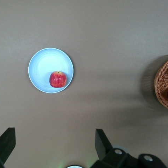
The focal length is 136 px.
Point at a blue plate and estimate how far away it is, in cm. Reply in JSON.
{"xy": [43, 66], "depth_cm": 61.2}
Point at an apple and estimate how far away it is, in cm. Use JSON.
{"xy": [58, 79], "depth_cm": 55.8}
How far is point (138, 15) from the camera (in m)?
0.554
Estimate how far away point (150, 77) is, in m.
0.599
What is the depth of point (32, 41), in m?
0.598
